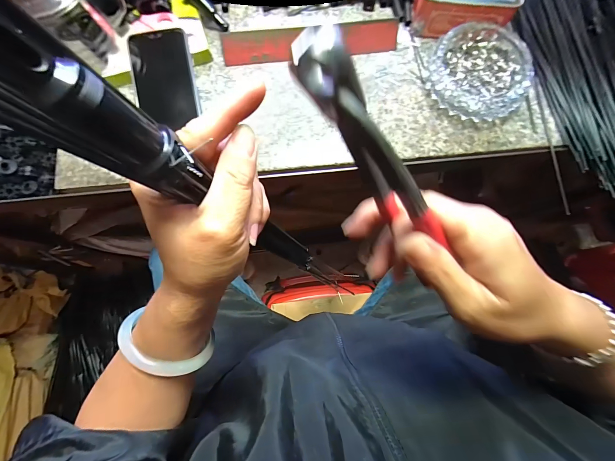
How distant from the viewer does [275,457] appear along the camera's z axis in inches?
7.02

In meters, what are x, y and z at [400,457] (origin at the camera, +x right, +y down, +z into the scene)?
(0.065, 0.157, 0.190)

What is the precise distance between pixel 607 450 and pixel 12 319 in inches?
53.26

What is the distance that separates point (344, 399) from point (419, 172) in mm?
997

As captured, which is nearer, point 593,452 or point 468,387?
point 593,452

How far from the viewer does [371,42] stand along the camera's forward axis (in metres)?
0.360

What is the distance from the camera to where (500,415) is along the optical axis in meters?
0.212

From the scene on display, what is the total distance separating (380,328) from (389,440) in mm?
192

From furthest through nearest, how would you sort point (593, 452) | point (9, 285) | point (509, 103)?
point (9, 285)
point (509, 103)
point (593, 452)

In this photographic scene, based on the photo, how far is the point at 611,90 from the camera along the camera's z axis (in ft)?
1.159

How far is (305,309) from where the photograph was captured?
1.945 feet

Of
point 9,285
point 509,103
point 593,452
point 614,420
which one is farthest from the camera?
point 9,285

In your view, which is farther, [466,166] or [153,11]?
[466,166]

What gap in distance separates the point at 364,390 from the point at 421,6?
1.507ft

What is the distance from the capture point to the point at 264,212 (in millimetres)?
182

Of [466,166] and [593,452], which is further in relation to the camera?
[466,166]

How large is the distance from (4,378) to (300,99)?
1.276 meters

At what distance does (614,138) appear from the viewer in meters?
0.338

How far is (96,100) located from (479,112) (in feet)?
1.277

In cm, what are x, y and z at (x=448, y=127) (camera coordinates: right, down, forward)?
(18.0, -13.2, 35.2)

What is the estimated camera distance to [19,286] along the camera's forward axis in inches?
35.28

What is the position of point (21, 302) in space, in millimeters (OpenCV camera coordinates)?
(-935, 235, 899)

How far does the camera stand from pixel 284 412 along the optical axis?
213 millimetres
